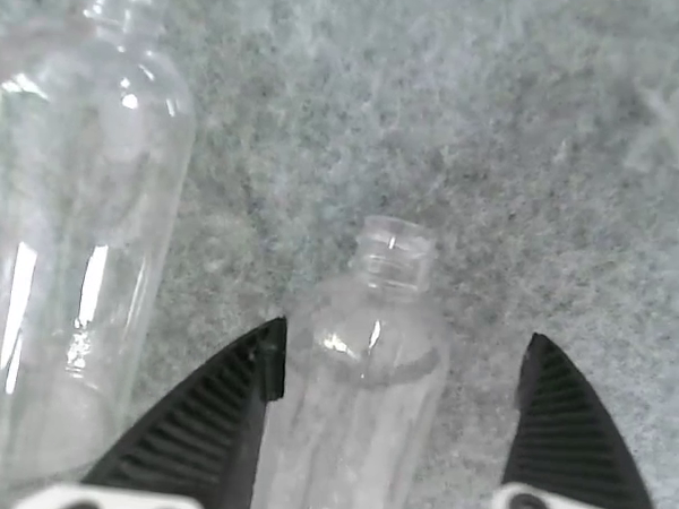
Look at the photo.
Operator: What distance separates the point at <414, 223> from the camera? Measure in inches.
Robot: 5.9 inches or so.
Operator: Give the depth of the point at <225, 371> relative to the camera. Measure in inches.
Robot: Roughly 4.3 inches from the viewpoint.
Operator: What's the spatial distance between the point at <573, 353> and the point at <527, 143>? Measure in inches.
Robot: Looks like 2.8 inches.
Operator: distance from the point at <225, 371> to the point at <234, 298>? Measure in inches.
Robot: That's roughly 1.7 inches.
Operator: Of the point at <527, 143> and the point at <469, 412>, which lies nearer to the camera?
Robot: The closer one is the point at <527, 143>.
